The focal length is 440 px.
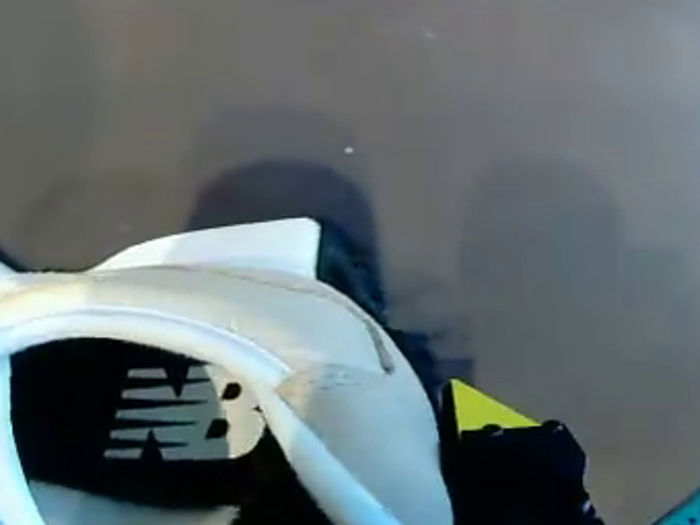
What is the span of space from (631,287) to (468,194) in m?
0.10

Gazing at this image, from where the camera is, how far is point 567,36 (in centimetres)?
16.0

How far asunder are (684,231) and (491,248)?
4.85 inches

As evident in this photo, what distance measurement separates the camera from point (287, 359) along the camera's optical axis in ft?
0.25

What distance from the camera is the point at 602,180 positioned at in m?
0.17

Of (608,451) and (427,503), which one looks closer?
(427,503)

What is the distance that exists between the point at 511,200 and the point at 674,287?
11.6cm

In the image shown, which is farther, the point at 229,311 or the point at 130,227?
the point at 130,227

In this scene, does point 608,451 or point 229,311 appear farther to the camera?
point 608,451

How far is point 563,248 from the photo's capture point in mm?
172

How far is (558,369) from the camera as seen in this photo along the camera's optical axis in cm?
18.0

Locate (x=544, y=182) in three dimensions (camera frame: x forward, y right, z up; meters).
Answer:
(0.167, 0.081, 0.033)

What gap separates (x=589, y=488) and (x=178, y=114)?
0.27 m

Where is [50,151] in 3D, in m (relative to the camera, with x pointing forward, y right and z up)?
(0.139, -0.122, 0.040)

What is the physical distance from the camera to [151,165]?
0.15 meters

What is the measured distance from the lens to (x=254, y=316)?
84 millimetres

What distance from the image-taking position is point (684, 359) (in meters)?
0.19

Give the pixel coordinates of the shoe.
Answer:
(143, 359)
